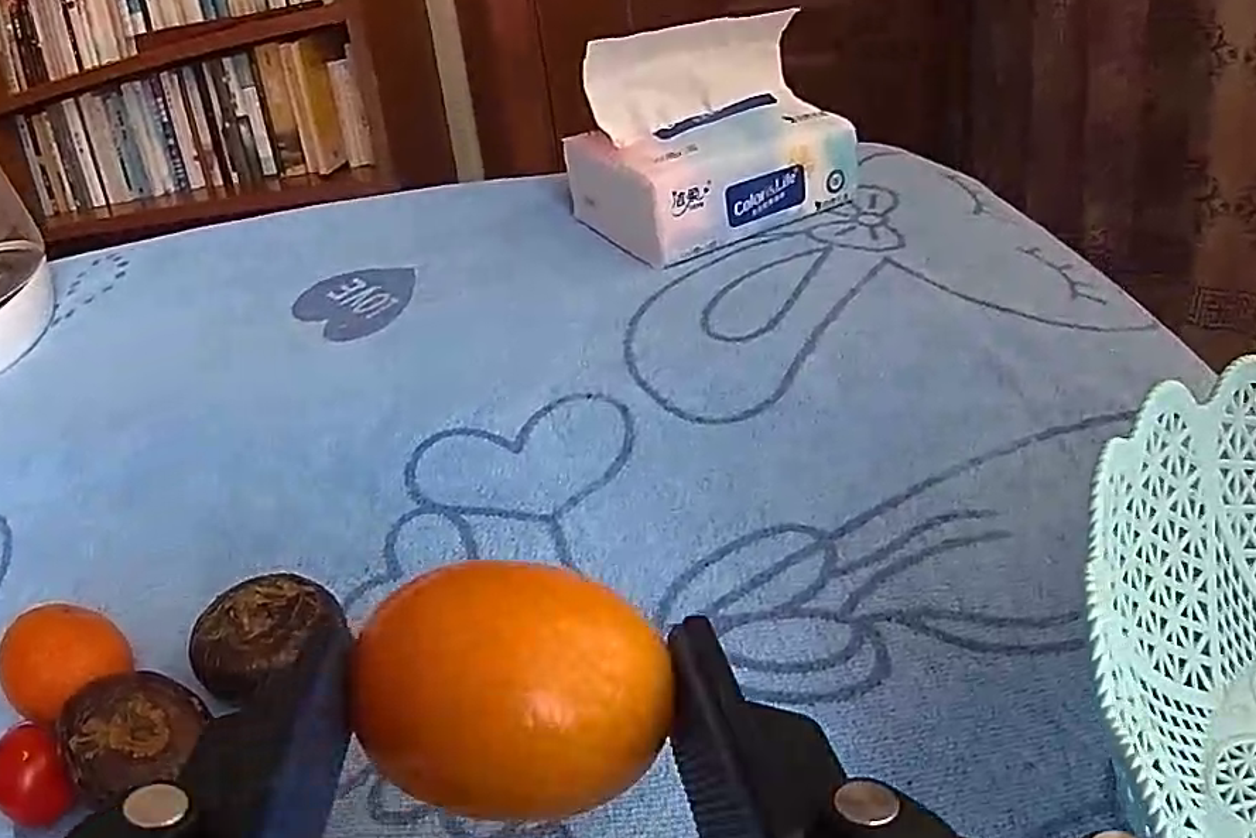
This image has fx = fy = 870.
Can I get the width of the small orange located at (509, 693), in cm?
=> 4.2
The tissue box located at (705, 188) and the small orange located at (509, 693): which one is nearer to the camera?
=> small orange
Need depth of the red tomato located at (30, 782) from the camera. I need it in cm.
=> 18.1
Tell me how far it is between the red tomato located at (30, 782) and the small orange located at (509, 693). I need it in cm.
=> 15.6
